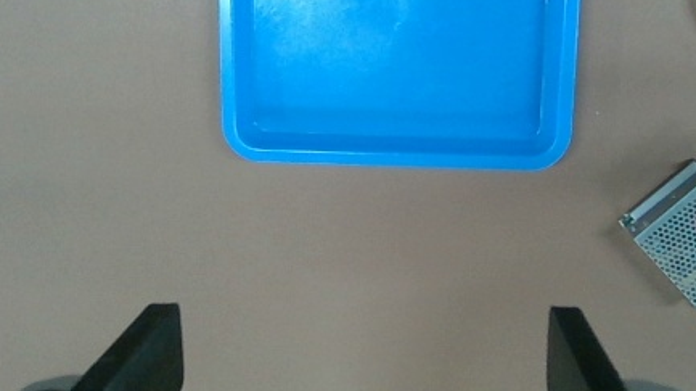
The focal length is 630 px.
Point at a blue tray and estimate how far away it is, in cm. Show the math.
Location: (401, 13)
Edges: (221, 21), (576, 26)
Apparent size = √((576 − 221)² + (26 − 21)²) = 355 px
Actual size ≈ 32.9 cm
Distance = focal length × actual size ÷ apparent size = 630 × 32.9 ÷ 355 = 58.4 cm
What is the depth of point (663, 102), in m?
0.607
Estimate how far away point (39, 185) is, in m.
0.640
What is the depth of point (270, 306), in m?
0.653
